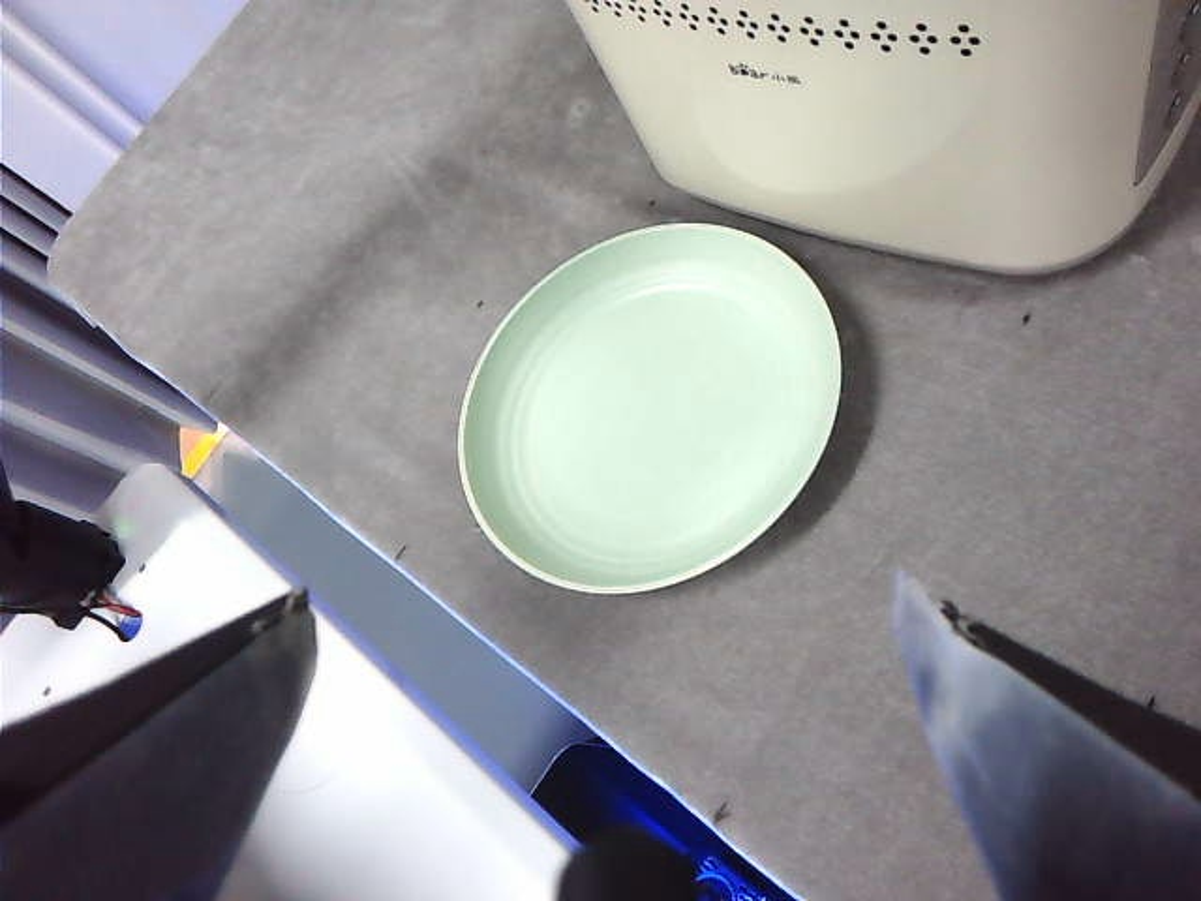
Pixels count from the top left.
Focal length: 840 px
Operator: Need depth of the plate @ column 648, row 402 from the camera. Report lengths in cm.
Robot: 43.0
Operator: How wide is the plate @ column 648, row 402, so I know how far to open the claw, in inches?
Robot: 7.8
